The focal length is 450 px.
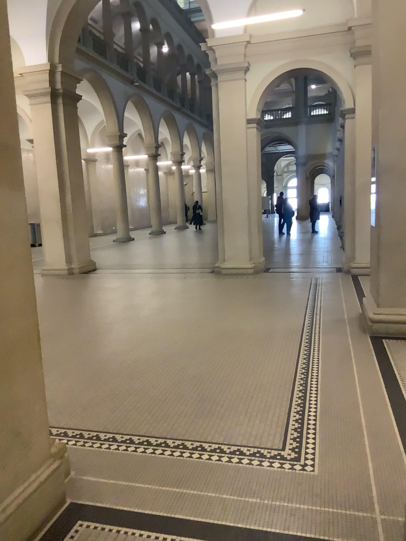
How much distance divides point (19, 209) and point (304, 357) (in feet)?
10.2

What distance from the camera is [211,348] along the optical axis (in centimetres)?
469

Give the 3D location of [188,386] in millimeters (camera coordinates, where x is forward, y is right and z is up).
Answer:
(3793, -118, -1035)

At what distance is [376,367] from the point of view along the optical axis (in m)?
3.96

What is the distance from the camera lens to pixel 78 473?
8.59 ft

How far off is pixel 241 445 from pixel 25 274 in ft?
5.62

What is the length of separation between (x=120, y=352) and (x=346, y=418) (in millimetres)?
2422

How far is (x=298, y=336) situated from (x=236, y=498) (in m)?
2.78

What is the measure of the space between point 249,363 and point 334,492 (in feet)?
6.28

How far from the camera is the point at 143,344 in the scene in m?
4.89

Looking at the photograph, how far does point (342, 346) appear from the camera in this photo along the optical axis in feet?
14.9

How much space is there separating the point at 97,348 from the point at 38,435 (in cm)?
260

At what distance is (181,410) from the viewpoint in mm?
3381

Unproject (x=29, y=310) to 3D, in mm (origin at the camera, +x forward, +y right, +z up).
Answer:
(2119, -816, -218)

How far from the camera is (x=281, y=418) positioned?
10.4ft

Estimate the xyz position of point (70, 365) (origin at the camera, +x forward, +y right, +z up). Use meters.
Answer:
(4.37, -1.29, -0.99)

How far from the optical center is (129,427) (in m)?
3.17

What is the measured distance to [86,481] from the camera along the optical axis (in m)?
2.53
